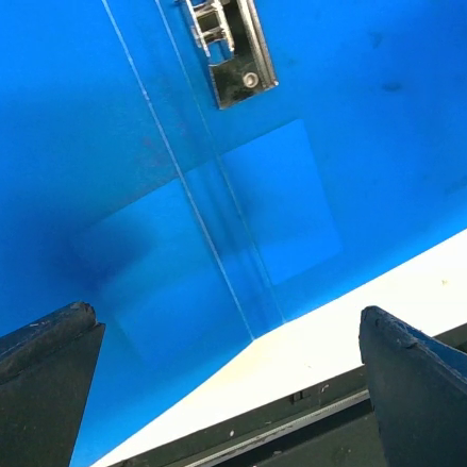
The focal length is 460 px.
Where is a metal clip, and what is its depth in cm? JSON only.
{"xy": [233, 37], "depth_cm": 17.8}
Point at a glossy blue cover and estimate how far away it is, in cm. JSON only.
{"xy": [30, 176], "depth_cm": 17.2}
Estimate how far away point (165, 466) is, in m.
0.247
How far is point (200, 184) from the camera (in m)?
0.199
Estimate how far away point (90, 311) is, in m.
0.141
